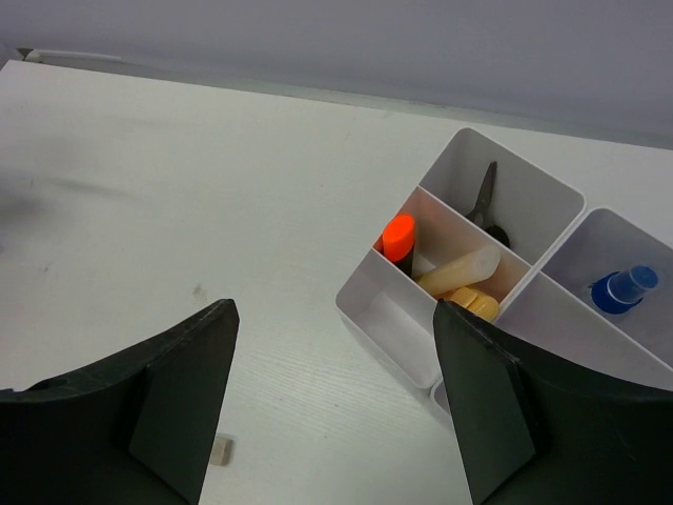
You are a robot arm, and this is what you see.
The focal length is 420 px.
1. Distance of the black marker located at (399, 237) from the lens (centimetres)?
28.3
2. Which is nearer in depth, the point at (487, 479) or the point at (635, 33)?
point at (487, 479)
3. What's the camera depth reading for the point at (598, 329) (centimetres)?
24.3
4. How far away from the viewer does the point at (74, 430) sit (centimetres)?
5.9
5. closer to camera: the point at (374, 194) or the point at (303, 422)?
point at (303, 422)
